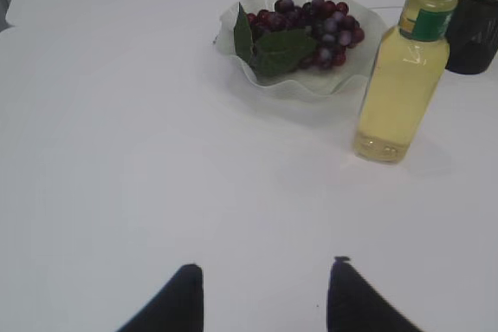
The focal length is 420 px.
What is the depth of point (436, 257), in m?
0.398
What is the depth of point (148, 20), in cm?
62.8
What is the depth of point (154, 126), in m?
0.495
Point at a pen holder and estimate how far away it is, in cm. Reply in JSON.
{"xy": [481, 20], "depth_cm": 50.2}
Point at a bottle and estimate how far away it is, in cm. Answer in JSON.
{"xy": [412, 53], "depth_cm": 36.5}
